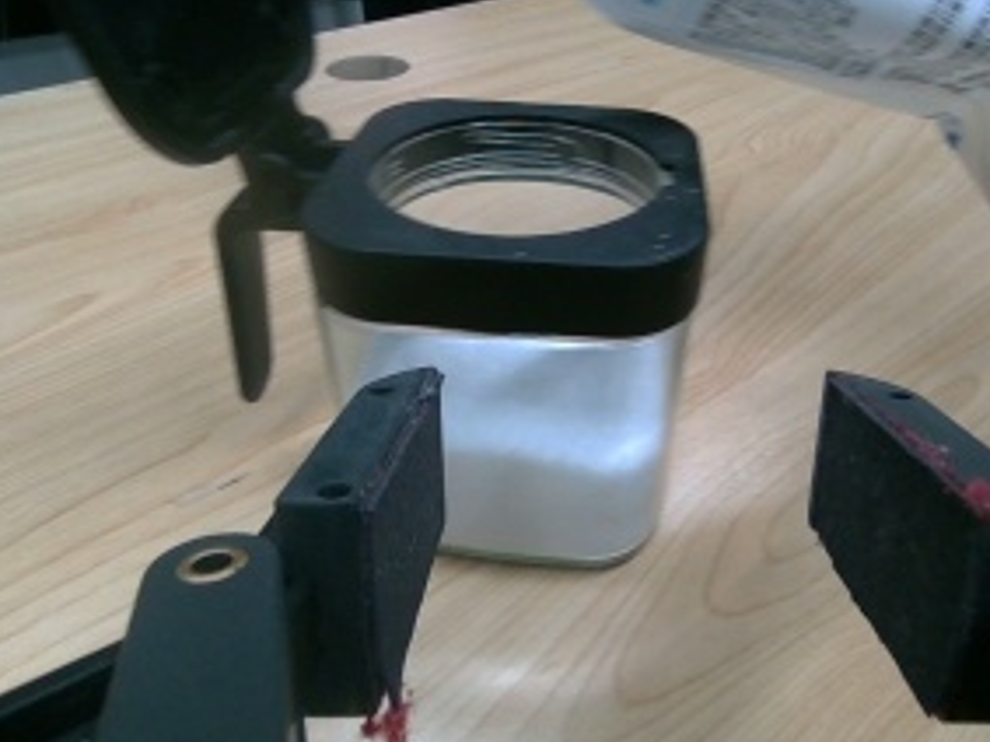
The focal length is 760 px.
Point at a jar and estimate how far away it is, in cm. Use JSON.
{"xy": [515, 334], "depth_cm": 13.1}
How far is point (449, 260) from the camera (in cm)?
12.4
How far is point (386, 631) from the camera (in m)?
0.074
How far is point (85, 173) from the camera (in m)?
0.333
